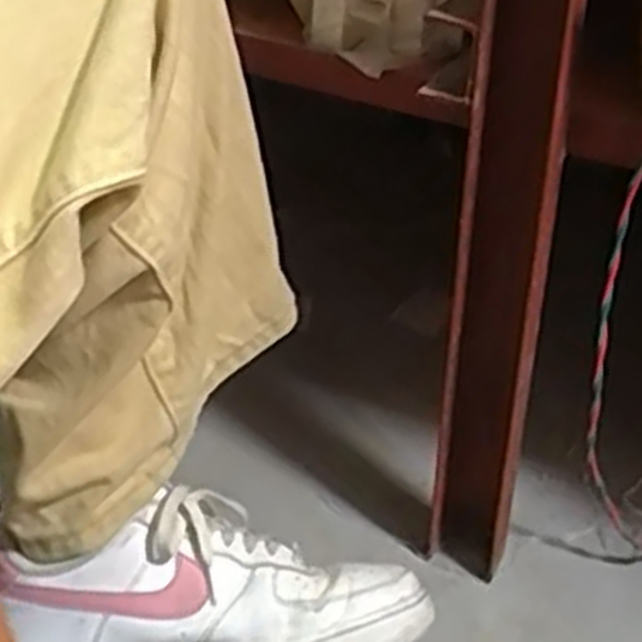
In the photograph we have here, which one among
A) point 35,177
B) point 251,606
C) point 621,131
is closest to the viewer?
point 35,177

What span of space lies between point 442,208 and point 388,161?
0.366 feet

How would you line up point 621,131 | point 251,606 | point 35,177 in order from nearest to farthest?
1. point 35,177
2. point 621,131
3. point 251,606

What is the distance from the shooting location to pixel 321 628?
613 millimetres

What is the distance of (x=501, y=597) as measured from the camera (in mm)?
739

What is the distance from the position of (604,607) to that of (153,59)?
1.667 ft

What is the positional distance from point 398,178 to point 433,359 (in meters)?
0.39

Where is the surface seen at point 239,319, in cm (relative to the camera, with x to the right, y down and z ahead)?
(-5.1, -0.3, 66.3)

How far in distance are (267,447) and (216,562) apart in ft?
0.80

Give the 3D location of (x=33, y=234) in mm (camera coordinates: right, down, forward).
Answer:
(-118, -37, 435)

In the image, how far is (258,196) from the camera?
2.051 ft

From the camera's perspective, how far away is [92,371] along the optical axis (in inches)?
21.63

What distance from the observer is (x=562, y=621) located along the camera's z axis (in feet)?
2.37

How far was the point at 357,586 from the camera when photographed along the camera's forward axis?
2.066 ft

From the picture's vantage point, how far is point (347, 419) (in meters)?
0.88

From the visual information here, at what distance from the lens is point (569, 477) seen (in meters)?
0.81

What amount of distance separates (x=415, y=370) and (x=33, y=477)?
44.1cm

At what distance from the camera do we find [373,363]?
0.98 meters

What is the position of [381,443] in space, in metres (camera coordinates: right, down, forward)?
(0.053, 0.100, 0.851)

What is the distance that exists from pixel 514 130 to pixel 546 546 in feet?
1.04

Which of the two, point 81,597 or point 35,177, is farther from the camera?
point 81,597
